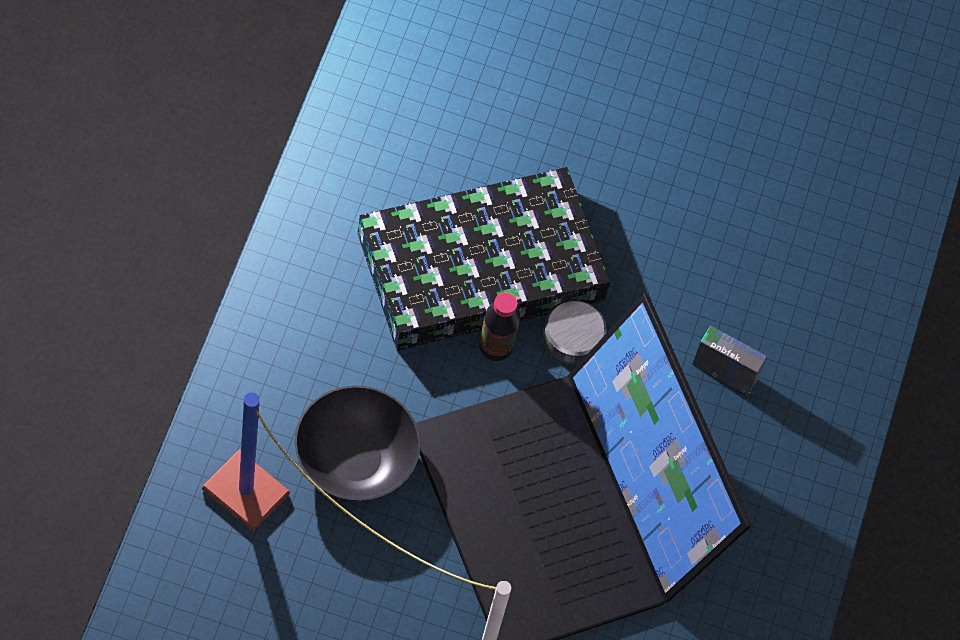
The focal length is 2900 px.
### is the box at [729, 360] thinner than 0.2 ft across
No.

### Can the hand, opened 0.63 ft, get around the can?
Yes.

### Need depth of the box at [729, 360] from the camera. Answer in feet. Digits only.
12.8

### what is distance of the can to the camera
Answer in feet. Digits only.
12.9

